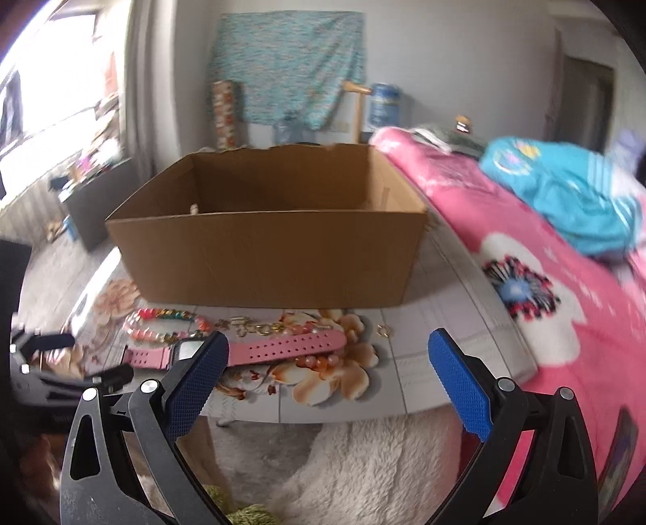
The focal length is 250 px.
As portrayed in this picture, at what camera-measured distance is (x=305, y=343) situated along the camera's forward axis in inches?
8.18

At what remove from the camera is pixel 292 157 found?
37.9cm

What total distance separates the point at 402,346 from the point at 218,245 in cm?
18.8

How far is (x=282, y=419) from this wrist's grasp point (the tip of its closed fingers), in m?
0.099

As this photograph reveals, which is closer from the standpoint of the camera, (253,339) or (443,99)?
(253,339)

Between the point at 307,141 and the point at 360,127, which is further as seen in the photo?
the point at 307,141

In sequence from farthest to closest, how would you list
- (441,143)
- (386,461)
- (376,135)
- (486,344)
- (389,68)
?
(389,68), (376,135), (441,143), (486,344), (386,461)

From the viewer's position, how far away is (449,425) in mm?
179

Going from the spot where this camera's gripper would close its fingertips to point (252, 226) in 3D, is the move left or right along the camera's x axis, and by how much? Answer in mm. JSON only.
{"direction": "left", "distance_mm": 60}

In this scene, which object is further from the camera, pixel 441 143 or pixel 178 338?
pixel 441 143

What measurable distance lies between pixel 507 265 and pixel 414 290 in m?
0.150

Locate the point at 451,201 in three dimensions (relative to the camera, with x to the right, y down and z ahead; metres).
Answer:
(0.229, -0.122, 0.418)

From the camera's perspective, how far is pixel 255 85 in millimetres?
1628

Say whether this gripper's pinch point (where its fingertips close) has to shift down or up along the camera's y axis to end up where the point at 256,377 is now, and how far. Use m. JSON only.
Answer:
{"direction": "down", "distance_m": 0.060}

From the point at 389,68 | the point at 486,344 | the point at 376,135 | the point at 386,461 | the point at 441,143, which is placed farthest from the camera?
the point at 389,68

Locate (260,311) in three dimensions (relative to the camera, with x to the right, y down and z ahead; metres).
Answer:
(-0.072, 0.047, 0.248)

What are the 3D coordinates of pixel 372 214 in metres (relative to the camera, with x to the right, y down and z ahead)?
(0.032, -0.038, 0.181)

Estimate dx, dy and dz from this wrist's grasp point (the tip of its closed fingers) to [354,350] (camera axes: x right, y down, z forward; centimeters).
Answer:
(2.1, 4.1, 8.9)

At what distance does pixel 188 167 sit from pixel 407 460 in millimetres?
457

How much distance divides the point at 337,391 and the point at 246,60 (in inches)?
92.22

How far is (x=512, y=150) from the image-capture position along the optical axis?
0.506 metres

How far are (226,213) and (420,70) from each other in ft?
7.506

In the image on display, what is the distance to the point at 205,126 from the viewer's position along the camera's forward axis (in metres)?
1.731

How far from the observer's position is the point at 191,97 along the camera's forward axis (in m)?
1.409

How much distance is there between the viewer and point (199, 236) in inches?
7.20

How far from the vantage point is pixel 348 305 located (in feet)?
0.816

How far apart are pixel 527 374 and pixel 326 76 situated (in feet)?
7.297
